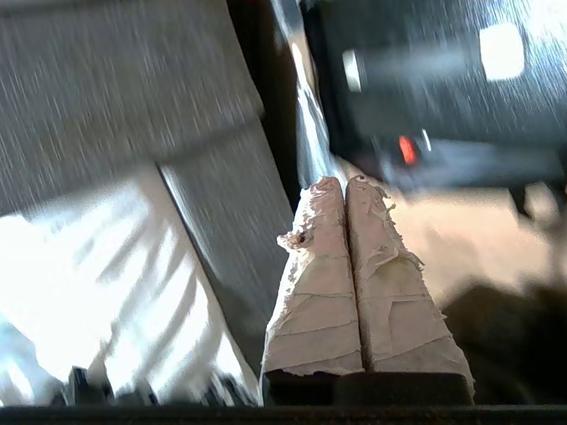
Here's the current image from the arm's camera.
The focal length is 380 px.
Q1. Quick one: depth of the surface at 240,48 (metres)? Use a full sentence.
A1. The surface at 240,48 has a depth from the camera of 0.695 metres.

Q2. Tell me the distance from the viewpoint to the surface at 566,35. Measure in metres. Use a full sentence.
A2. Measured from the camera, the surface at 566,35 is 0.222 metres away.

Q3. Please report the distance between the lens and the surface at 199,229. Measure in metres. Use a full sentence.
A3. The surface at 199,229 sits 0.730 metres from the camera.

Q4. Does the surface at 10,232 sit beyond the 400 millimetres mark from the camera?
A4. yes

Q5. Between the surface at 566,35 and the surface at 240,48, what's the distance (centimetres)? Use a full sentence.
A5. From the surface at 566,35 to the surface at 240,48 it is 56.8 centimetres.

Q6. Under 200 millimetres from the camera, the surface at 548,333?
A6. no

